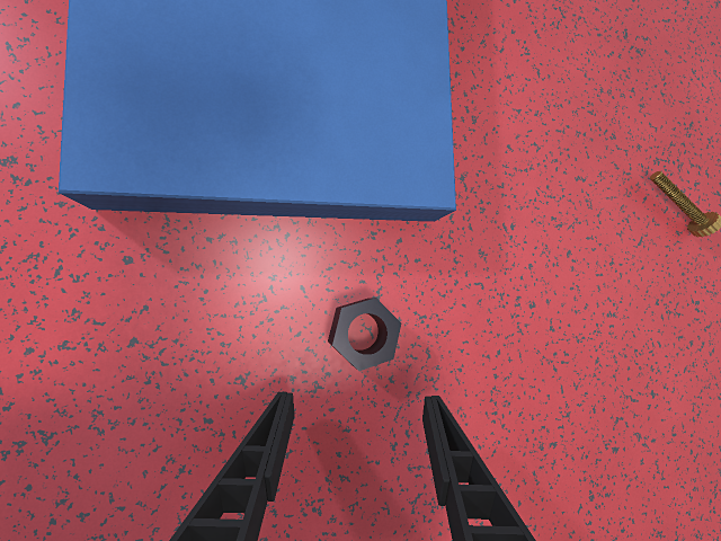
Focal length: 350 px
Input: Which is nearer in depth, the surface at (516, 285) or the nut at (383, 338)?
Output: The nut at (383, 338)
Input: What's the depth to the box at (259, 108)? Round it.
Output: 0.13 meters
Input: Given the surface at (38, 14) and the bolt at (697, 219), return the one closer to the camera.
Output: The surface at (38, 14)
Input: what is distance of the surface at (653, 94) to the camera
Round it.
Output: 0.20 meters
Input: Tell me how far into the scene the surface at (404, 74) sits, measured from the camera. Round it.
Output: 0.14 meters
